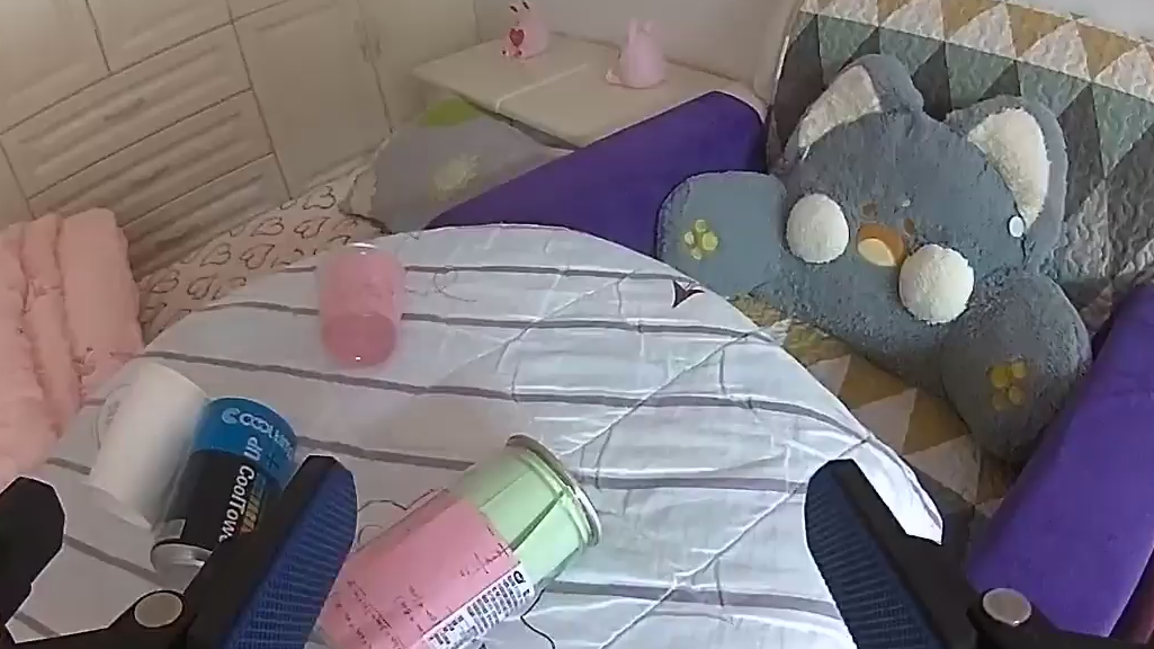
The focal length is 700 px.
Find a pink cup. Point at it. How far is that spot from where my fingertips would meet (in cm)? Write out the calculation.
Where the fingertips would meet: pixel (583, 481), depth ≈ 12.9 cm
Pink cup: pixel (360, 317), depth ≈ 44.2 cm
Forward = object depth - fingertip depth = 44.2 - 12.9 = 31.3 cm
Right of the fingertips ≈ -14.3 cm
Down from the fingertips ≈ -1.8 cm
Distance = √(forward² + right² + down²) = √(31.3² + (-14.3)² + (-1.8)²) = 34.5 cm
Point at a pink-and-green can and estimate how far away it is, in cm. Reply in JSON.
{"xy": [456, 570], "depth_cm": 26.8}
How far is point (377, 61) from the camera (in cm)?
204.9
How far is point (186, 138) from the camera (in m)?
1.776
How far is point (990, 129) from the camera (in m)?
0.697
